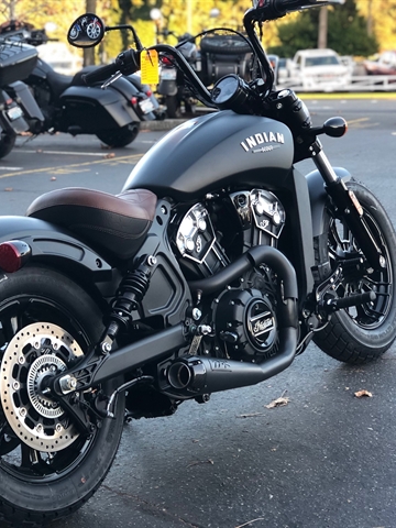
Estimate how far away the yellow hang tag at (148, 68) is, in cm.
362.1
